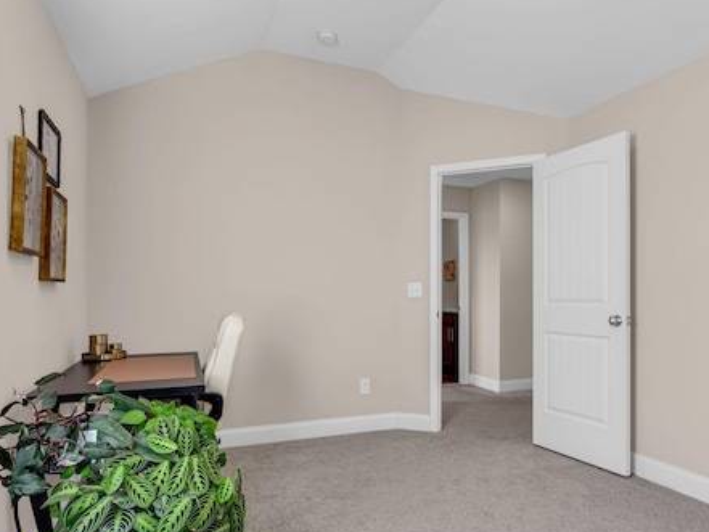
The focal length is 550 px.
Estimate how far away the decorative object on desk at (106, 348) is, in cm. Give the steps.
Edge pixels: (81, 355), (126, 353)
Actual span ≈ 23.9 cm
Span in pixels = √((126 − 81)² + (355 − 353)²) = 45 px
Depth = focal length × actual span / span in pixels = 550 × 23.9 / 45 = 292.1 cm
